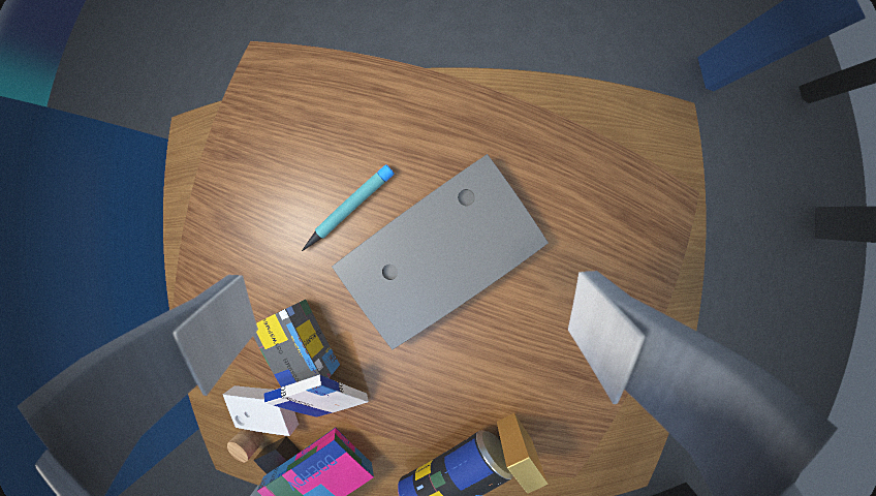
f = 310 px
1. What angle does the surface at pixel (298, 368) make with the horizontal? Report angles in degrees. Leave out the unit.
0
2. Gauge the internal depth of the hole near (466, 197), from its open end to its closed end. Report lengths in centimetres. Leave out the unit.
0.5
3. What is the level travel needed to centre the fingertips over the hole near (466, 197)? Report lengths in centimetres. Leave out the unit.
5.8
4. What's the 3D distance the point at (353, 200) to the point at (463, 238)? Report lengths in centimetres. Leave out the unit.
10.8
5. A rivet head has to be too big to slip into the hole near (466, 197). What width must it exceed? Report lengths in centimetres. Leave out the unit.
1.5
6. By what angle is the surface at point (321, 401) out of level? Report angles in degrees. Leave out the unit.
47
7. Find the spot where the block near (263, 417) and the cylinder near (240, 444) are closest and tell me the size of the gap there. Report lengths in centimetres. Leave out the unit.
1.1
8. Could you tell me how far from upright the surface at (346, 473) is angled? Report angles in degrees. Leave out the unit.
68
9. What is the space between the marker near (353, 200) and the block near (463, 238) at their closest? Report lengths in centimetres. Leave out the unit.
2.9
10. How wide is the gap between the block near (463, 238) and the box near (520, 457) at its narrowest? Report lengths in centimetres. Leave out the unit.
14.2
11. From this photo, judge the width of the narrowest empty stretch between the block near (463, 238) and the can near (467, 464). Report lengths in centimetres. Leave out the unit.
12.6
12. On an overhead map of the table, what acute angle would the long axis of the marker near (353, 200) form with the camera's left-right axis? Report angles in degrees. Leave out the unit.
40
